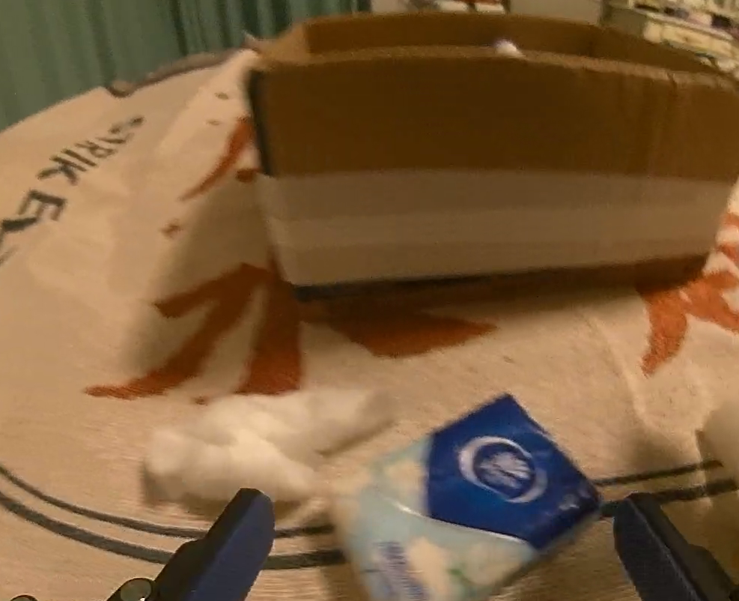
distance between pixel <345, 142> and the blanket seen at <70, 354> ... 16.1 centimetres
